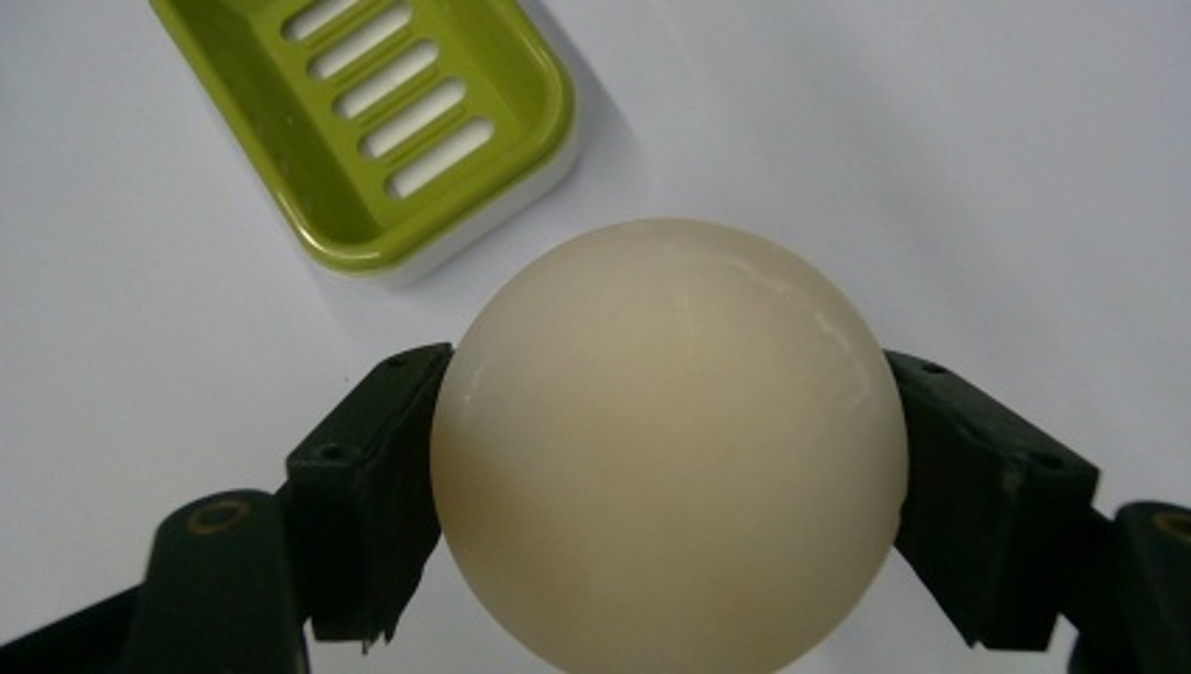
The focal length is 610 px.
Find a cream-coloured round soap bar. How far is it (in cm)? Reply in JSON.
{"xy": [667, 456], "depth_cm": 7.5}
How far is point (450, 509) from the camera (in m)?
0.082
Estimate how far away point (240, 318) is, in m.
0.214
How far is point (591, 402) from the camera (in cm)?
7.6
